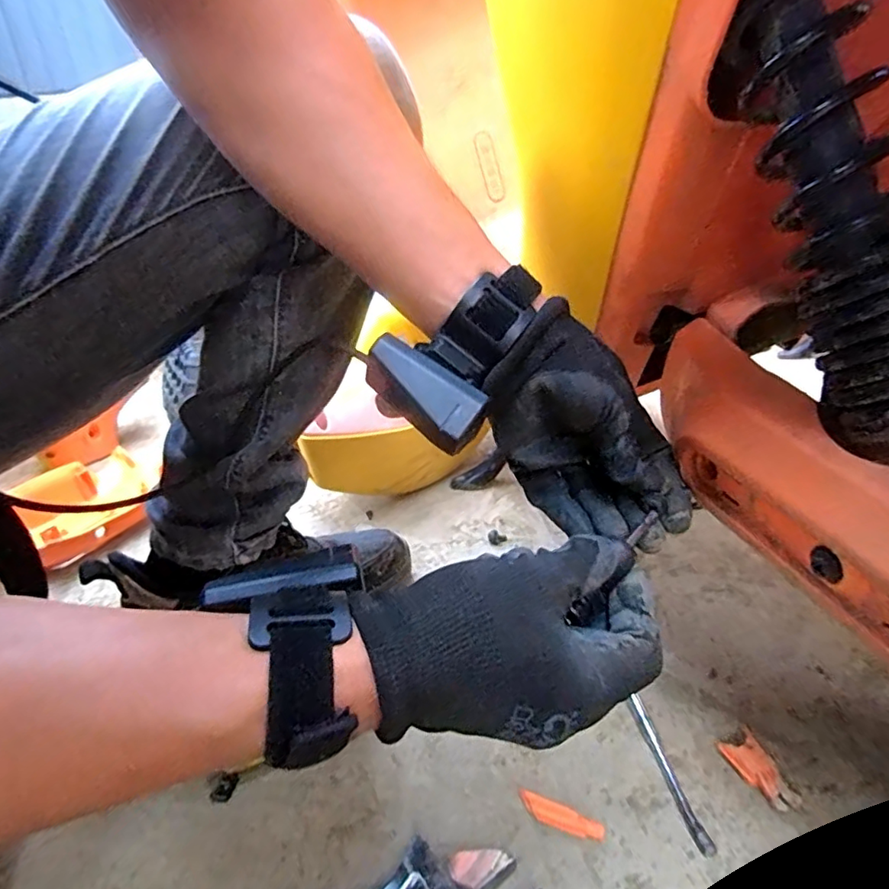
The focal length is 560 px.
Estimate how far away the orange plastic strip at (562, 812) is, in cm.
32.9
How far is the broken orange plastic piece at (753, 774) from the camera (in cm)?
34.3
